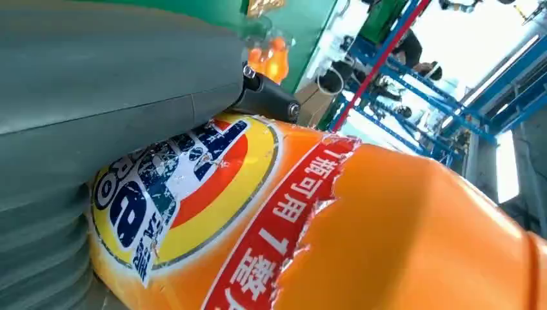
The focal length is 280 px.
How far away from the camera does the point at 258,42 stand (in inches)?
21.09

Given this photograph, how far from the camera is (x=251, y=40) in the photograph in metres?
0.52
